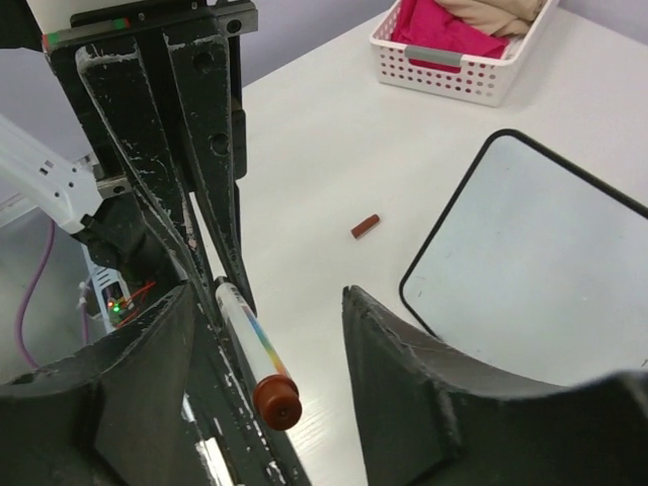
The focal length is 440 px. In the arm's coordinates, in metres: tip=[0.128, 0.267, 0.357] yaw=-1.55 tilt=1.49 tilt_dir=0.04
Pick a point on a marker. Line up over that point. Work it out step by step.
Marker: pixel (272, 389)
Spot straight below the gripper: (361, 456)
Offset right in the image ≈ 0.010 m, after correcting for the viewing angle (in raw pixels, the point is left of the landing spot)
Offset up in the image ≈ -0.042 m, after correcting for the viewing angle (in raw pixels, the point is above the landing spot)
Image right, in the arm's axes = (cos(yaw), sin(yaw)) = (cos(-1.55), sin(-1.55)) = (0.021, -1.000)
Image up, in the arm's axes = (-sin(yaw), cos(yaw)) = (1.000, 0.021)
Move = offset right · image right + offset up · image up = 0.010 · (0.021, -1.000) + (-0.042) · (1.000, 0.021) = (-0.042, -0.011) m
New position = tip + move = (0.128, 0.267) + (-0.042, -0.011) = (0.086, 0.256) m
Length of the move = √((-0.042)² + (-0.011)²) = 0.043 m
Lined up to begin with (within 0.02 m)? 0.043 ≥ 0.02, so no
